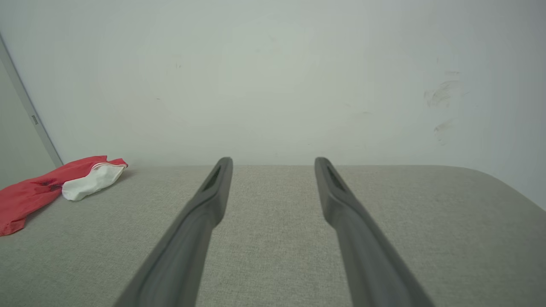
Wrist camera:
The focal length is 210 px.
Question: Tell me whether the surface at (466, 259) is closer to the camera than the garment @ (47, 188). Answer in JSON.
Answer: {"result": true}

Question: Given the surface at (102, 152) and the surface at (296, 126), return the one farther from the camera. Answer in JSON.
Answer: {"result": "surface at (102, 152)"}

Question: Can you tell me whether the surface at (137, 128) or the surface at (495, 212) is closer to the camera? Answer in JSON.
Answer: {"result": "surface at (495, 212)"}

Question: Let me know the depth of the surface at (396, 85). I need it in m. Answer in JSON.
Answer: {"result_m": 0.545}

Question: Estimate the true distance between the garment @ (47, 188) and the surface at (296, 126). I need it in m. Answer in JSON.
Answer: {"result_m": 0.644}

